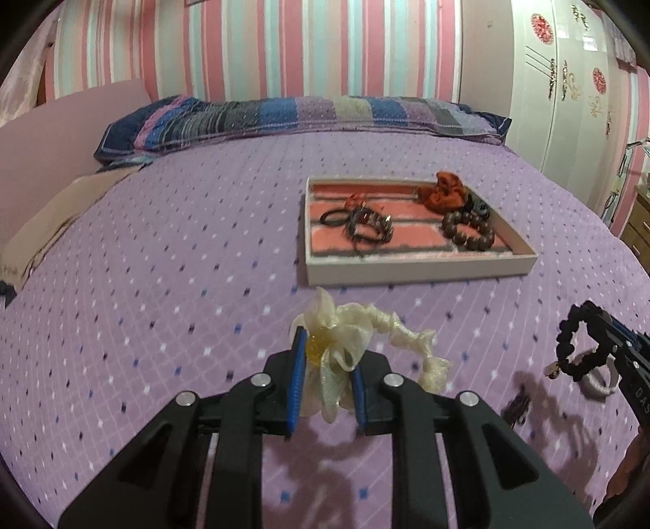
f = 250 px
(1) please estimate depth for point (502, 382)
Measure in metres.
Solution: 0.172 m
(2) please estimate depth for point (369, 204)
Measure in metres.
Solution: 0.425 m
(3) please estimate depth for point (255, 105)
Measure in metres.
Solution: 0.977 m
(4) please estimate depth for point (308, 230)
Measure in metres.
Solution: 0.299 m
